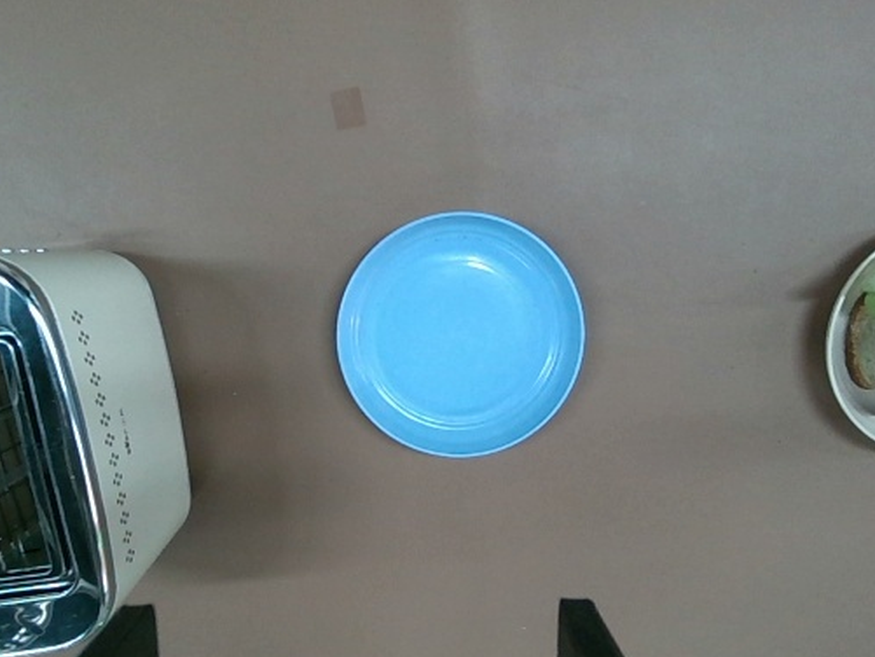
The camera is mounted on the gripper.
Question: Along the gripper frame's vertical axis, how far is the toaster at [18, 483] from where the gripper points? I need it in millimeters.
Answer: 36 millimeters down

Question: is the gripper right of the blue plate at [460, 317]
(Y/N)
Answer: N

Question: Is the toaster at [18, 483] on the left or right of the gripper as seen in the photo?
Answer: Left

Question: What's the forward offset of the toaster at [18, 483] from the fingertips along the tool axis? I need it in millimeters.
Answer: About 250 millimeters

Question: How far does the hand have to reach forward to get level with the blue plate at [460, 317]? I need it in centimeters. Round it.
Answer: About 39 centimeters

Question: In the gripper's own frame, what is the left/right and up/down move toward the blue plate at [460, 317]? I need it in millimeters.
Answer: 54 millimeters to the right and 63 millimeters up

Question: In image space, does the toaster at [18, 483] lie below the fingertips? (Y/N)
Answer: N

